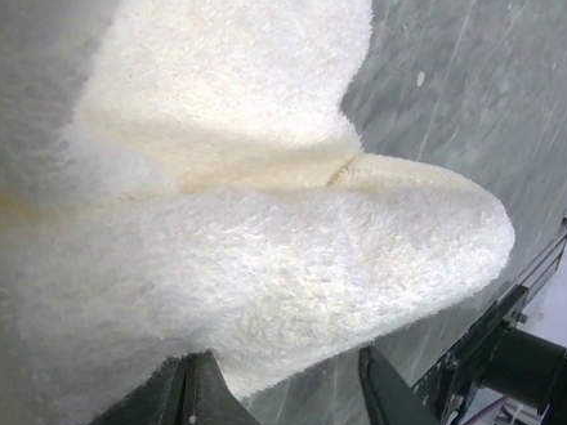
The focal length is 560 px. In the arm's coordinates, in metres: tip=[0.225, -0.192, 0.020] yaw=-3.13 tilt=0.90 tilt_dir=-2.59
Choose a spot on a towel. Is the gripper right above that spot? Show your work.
Towel: at (102, 202)
Where the gripper would land: (189, 354)
Error right in the image ≈ -0.026 m
Error up in the image ≈ 0.049 m
Image right, in the arm's axes = (cos(yaw), sin(yaw)) = (cos(-3.13), sin(-3.13)) = (-1.000, -0.012)
Image up, in the arm's axes = (-sin(yaw), cos(yaw)) = (0.012, -1.000)
Move = error right · image right + error up · image up = -0.026 · (-1.000, -0.012) + 0.049 · (0.012, -1.000) = (0.027, -0.049) m
New position = tip + move = (0.225, -0.192) + (0.027, -0.049) = (0.252, -0.241) m
Length of the move = √(0.027² + (-0.049)²) = 0.056 m
Lined up (within 0.02 m)? 0.056 ≥ 0.02, so no
